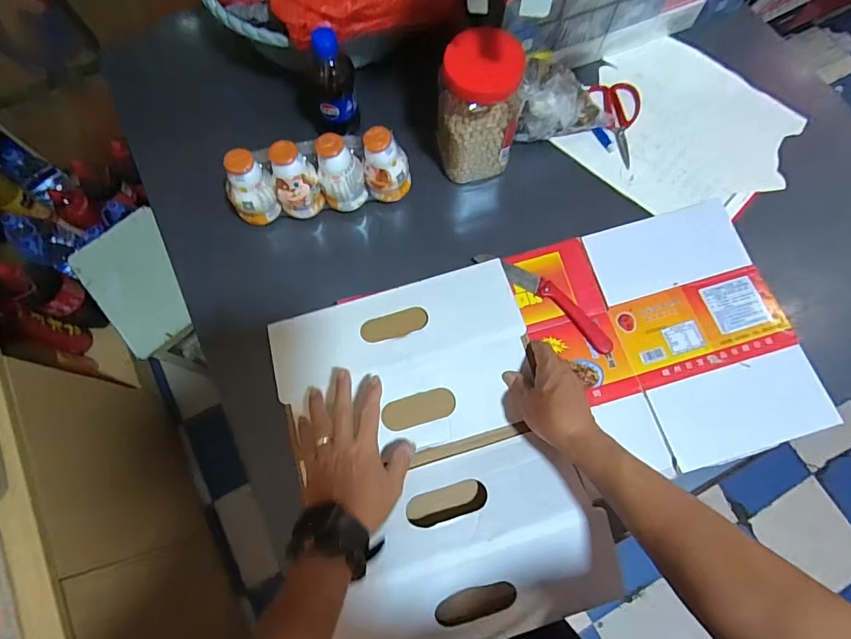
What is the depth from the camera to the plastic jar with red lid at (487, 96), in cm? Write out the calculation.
Edges: (486, 26), (466, 184)
Real size parallel to the image plane ≈ 20.5 cm
Apparent size = √((486 − 466)² + (184 − 26)²) = 159 px
Focal length ≈ 450 px
Distance = focal length × real size ÷ apparent size = 450 × 20.5 ÷ 159 = 58.0 cm
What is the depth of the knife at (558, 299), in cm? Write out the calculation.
Edges: (478, 255), (611, 353)
Real size parallel to the image plane ≈ 21.6 cm
Apparent size = √((611 − 478)² + (353 − 255)²) = 165 px
Distance = focal length × real size ÷ apparent size = 450 × 21.6 ÷ 165 = 58.9 cm
